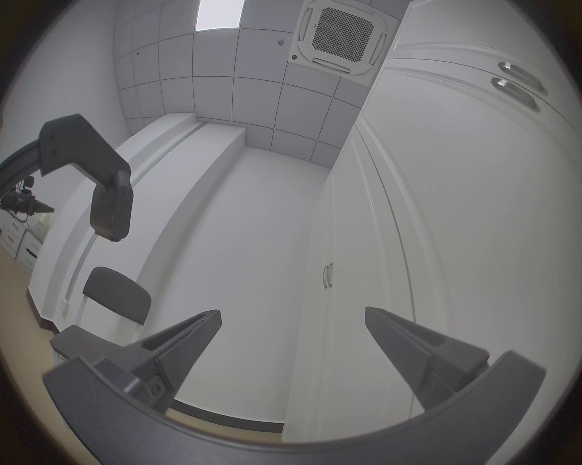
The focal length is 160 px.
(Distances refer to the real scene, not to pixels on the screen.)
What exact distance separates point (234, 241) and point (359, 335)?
3.840 feet

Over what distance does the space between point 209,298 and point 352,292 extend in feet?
3.29

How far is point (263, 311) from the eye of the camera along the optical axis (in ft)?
3.45

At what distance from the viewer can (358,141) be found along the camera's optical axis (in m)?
0.66

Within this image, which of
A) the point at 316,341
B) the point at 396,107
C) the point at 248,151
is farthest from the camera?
the point at 248,151

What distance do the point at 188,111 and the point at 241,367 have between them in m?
3.05

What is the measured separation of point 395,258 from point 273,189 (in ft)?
5.25

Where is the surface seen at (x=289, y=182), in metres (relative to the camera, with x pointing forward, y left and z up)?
(1.875, 0.019, 0.623)

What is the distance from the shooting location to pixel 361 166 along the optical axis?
0.58 meters

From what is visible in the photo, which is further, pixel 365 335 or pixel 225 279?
pixel 225 279

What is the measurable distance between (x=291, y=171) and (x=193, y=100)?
1.77m

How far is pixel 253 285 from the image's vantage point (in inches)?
44.76

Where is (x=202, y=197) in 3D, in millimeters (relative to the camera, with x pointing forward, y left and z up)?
(1388, 860, 344)

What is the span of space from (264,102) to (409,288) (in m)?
2.26

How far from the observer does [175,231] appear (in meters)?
1.07

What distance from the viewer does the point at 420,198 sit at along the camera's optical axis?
0.27m

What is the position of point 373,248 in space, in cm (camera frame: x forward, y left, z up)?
(40.8, -23.1, -4.3)

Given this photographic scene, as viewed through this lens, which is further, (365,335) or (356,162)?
(356,162)

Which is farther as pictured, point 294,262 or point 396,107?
point 294,262

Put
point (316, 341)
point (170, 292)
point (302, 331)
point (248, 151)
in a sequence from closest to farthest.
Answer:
point (316, 341) < point (302, 331) < point (170, 292) < point (248, 151)

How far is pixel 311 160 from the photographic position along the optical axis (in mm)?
2215

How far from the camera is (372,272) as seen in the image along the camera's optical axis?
380mm

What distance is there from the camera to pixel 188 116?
160.8cm
